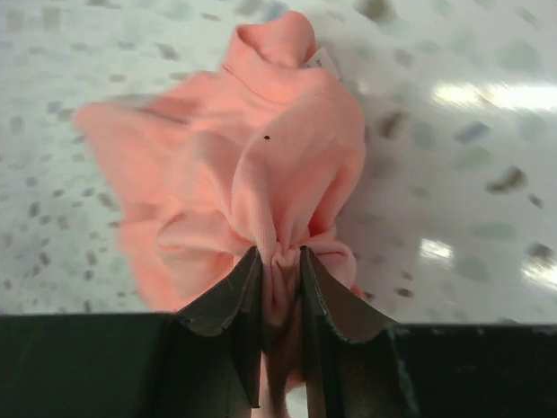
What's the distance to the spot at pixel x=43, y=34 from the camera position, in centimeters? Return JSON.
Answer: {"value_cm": 41}
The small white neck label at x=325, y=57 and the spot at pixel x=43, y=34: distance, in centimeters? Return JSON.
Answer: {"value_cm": 36}
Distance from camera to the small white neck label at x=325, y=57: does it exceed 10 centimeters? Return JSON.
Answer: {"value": true}
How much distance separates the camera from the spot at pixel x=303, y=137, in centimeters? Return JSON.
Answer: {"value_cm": 16}
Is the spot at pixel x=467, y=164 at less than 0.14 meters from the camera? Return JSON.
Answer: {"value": false}
